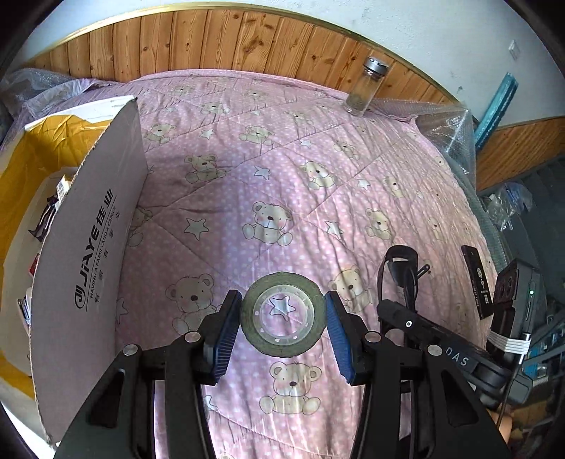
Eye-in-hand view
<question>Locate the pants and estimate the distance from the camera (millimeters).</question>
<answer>I can't find the pants in this picture.</answer>
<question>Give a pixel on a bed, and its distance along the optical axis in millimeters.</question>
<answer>(318, 148), 368 millimeters</answer>
